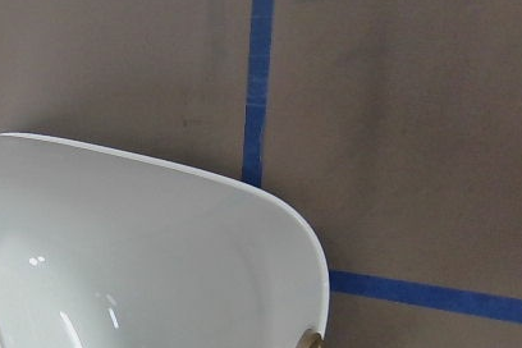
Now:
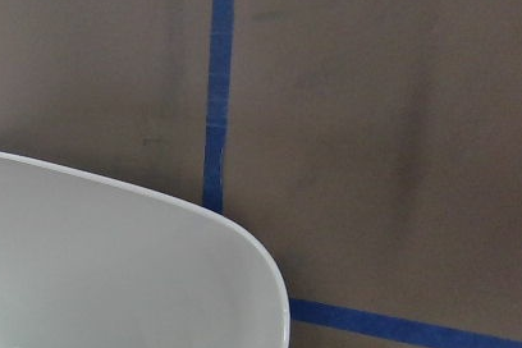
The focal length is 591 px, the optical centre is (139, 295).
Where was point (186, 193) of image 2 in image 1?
[226, 171]
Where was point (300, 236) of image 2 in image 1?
[338, 209]
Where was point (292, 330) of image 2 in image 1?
[330, 300]
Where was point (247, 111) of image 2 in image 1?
[287, 90]
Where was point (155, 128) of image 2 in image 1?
[196, 109]
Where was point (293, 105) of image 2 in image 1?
[332, 83]
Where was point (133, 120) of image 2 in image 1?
[174, 102]
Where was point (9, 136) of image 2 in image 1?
[51, 120]
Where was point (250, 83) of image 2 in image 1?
[289, 63]
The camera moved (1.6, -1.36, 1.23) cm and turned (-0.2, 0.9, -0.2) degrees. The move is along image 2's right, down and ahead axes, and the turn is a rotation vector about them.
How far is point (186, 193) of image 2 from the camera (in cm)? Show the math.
In image 1: (226, 171)
Lens distortion: small
Corrected for the turn = (226, 171) rotated by (0.2, -0.9, 0.2) degrees = (217, 169)
Shift in x = 217 - 186 = 31 px
Pixels from centre = 217 - 139 = 78 px
Depth = (focal length × move right - pixels from centre × move ahead) / shift = (591 × 1.6 - 78 × 1.23) / 31 = (945.6 - 95.94) / 31 = 849.66 / 31 = 27.4 cm
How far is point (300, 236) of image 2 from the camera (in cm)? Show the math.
In image 1: (338, 209)
Lens distortion: small
Corrected for the turn = (338, 209) rotated by (0.2, -0.9, 0.2) degrees = (328, 208)
Shift in x = 328 - 300 = 28 px
Pixels from centre = 328 - 139 = 189 px
Depth = (focal length × move right - pixels from centre × move ahead) / shift = (591 × 1.6 - 189 × 1.23) / 28 = (945.6 - 232.47) / 28 = 713.13 / 28 = 25.5 cm
